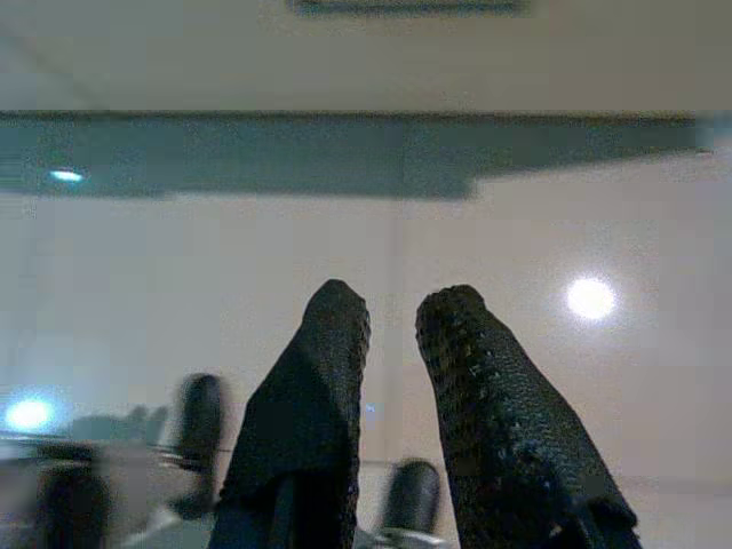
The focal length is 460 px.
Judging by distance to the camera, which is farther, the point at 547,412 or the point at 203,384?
the point at 203,384

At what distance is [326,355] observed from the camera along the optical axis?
7.1 cm

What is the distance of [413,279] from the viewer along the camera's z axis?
649 millimetres

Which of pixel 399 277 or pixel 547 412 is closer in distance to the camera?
pixel 547 412

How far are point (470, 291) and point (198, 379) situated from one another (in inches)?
24.31

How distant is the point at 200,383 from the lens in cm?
64.2

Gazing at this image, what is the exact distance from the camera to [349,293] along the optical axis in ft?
0.34

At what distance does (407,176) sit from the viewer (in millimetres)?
683

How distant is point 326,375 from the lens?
6.6cm

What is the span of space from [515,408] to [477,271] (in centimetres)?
59.5

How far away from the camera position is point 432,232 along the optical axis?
2.163 ft

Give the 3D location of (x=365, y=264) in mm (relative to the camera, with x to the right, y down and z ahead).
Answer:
(-2, -6, 663)

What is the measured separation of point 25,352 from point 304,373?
0.82 meters

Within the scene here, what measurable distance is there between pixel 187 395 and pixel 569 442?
0.67 m

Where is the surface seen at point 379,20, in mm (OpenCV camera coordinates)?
(13, -249, 462)

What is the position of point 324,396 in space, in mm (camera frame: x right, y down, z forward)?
(-6, 17, 63)

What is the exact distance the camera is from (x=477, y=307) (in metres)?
0.09

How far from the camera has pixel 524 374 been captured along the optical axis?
0.224 feet

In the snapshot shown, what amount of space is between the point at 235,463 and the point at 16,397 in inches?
32.48
